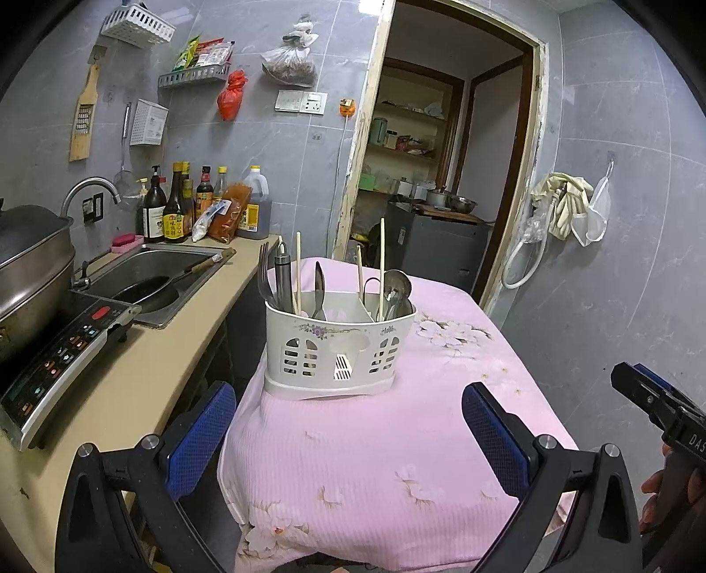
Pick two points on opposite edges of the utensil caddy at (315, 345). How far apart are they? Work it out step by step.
Actual span ≈ 17.0 cm
Endpoints: (266, 345), (401, 346)
Span in the image = √((401 - 266)² + (346 - 345)²) = 135 px
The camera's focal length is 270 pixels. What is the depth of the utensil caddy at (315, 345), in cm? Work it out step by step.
Depth = focal length × actual span / span in the image = 270 × 17.0 / 135 = 34.0 cm
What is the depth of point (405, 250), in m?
1.423
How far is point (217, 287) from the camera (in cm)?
55.0
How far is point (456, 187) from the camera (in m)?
1.908
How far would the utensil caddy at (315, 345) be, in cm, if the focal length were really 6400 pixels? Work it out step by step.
Depth = focal length × actual span / span in the image = 6400 × 17.0 / 135 = 805.9 cm
